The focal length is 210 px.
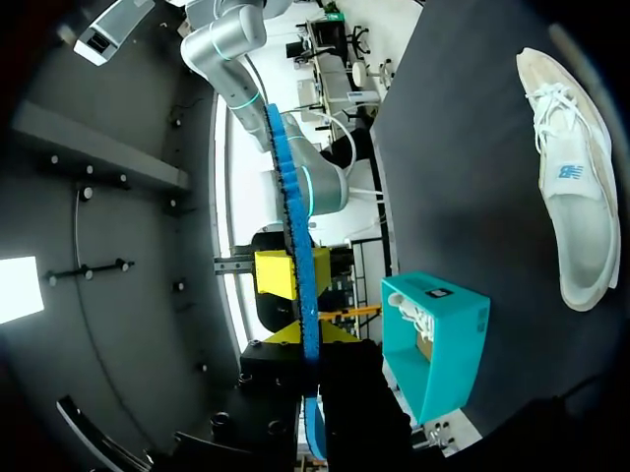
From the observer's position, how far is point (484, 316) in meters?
0.281

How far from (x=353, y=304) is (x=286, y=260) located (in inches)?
108.27

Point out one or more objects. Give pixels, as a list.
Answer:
- insole (295, 215)

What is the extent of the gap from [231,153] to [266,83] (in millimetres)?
1682

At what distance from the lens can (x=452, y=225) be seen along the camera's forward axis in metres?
0.415

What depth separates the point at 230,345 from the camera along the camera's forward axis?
2.997 meters

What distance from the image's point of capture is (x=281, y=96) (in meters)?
3.178

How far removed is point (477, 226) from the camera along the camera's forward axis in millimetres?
318

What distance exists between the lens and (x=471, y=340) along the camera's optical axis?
282mm

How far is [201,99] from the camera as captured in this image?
290.4 cm

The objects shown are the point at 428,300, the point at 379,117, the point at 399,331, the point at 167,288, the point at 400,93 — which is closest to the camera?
the point at 428,300

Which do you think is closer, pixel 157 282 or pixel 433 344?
pixel 433 344

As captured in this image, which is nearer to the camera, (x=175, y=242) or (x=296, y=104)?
(x=175, y=242)

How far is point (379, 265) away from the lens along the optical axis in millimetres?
3164

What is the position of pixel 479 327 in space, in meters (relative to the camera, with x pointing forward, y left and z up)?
(0.281, -0.324, -0.169)

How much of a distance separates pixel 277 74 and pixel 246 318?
474.1 cm

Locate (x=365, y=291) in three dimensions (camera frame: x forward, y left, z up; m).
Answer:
(3.164, -0.828, -0.798)

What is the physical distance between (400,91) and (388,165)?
1.077 feet
